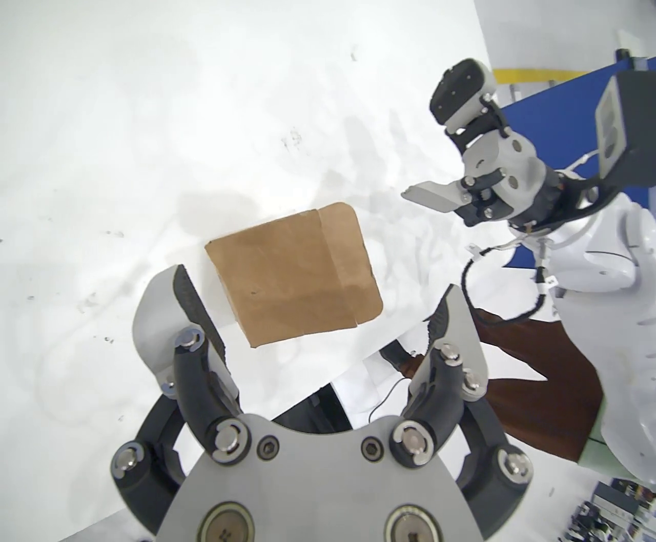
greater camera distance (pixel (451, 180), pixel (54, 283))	Pixel (451, 180)
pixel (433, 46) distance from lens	33.6 cm
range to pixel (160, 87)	20.4 cm
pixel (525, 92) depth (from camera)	163.1 cm
